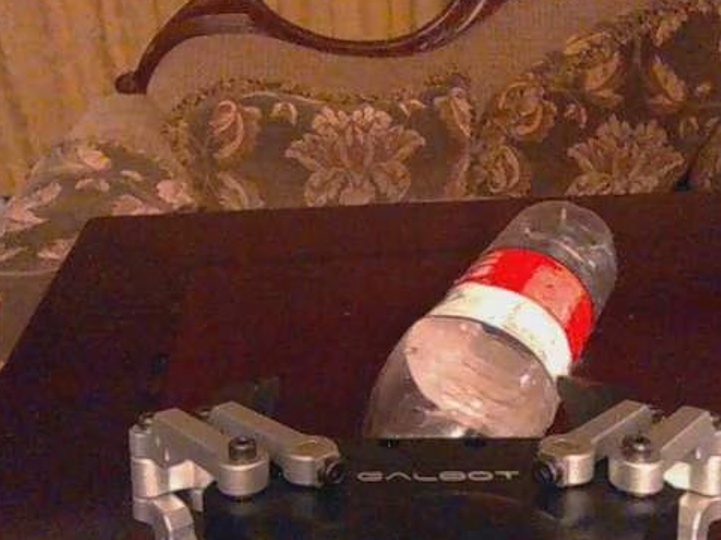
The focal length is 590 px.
1. how far away is pixel [249, 69] from the camera in this shot
(in feet)
Around 4.6 feet
2. Need depth of pixel [332, 159] from the camera. (in feet)
Around 4.3 feet
3. Now find how far pixel [672, 51] is from pixel [249, 69]. (in feet)
Around 3.3 feet
4. What's the depth of pixel [568, 176] in this frame (feet)?
Around 4.5 feet
5. How far away does pixel [306, 45] sit from the point where this was shot (feet)?
Around 4.8 feet
6. need distance pixel [568, 176] to pixel [459, 177]
(in feet)
Around 0.8 feet
7. How far back from the lens is pixel [672, 51] (feet)?
Around 4.4 feet
8. How far away from the viewer does pixel [459, 177] sit (feet)?
Around 4.6 feet
